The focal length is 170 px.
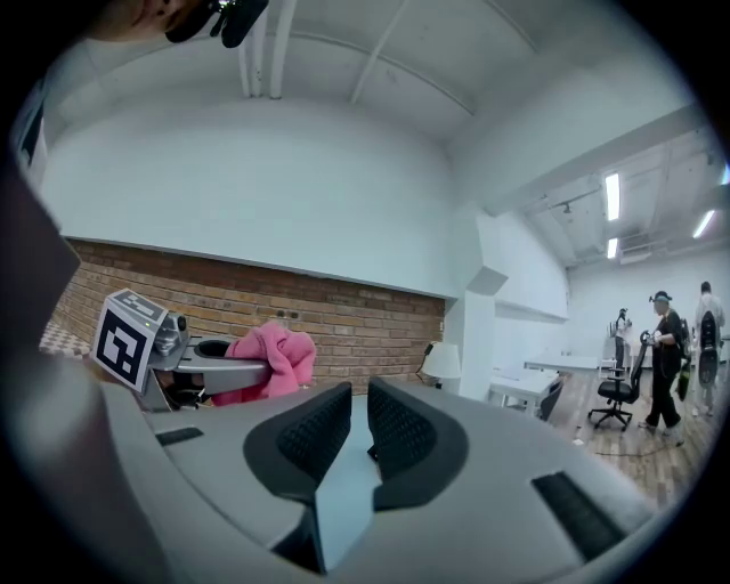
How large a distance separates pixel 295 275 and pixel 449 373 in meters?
0.951

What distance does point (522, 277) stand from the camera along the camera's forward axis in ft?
5.409

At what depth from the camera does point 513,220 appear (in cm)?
183.0

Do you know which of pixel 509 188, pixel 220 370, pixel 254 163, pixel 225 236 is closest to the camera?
pixel 220 370

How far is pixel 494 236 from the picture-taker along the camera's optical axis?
1.114 meters

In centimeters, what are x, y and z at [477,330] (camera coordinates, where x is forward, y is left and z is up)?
(111.5, -81.7, -29.1)

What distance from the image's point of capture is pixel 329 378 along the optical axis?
883mm

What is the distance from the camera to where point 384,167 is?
3.454 feet

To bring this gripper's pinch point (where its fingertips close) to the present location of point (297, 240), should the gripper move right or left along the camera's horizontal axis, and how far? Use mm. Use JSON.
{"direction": "left", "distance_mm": 324}

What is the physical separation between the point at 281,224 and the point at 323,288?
1.309ft

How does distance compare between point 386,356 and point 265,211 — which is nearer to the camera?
point 265,211

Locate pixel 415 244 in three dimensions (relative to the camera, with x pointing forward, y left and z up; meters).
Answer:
(1.059, -0.321, 0.295)

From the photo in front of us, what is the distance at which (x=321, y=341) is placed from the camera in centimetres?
89.7

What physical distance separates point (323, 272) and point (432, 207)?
0.967 metres

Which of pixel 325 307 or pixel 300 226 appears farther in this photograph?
pixel 325 307

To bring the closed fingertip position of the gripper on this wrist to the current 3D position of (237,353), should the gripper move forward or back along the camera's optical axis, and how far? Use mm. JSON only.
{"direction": "forward", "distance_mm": 60}

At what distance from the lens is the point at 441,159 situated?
1.350m

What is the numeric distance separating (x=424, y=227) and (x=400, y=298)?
1.696 ft

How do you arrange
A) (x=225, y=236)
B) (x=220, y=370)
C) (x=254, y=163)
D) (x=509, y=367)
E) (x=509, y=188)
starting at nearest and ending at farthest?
(x=220, y=370)
(x=225, y=236)
(x=254, y=163)
(x=509, y=188)
(x=509, y=367)

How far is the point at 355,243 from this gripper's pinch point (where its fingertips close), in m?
0.847

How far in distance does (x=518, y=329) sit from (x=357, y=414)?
2.299 meters

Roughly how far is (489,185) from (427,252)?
0.778 m

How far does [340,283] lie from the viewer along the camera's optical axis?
3.209 feet

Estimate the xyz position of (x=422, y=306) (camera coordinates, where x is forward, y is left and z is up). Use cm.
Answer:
(118.7, -40.5, -11.2)

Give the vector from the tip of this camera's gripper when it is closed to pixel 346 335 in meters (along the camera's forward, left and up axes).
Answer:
(0.849, 0.104, -0.205)

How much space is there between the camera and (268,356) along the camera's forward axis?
0.172 meters

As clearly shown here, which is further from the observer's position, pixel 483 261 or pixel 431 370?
pixel 483 261
